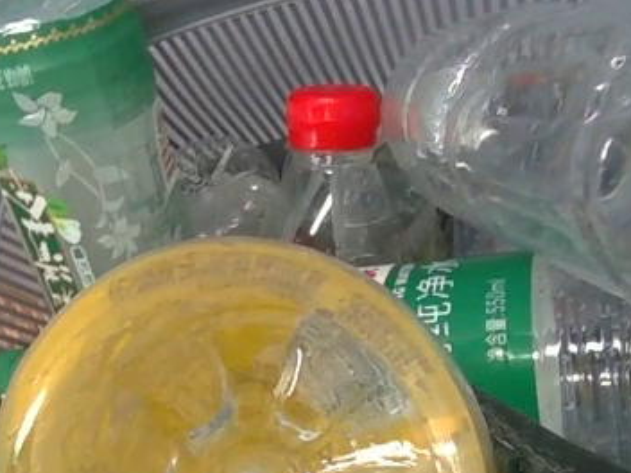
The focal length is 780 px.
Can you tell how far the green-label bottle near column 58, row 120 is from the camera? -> 9.1 in.
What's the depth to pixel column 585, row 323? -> 7.5 in.
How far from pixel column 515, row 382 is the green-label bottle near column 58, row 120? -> 5.9 in.
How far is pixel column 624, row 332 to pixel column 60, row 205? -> 6.6 in.
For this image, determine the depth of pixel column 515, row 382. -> 7.4 in.
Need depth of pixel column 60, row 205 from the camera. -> 9.6 in.
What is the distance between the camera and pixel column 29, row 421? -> 3.8 in.
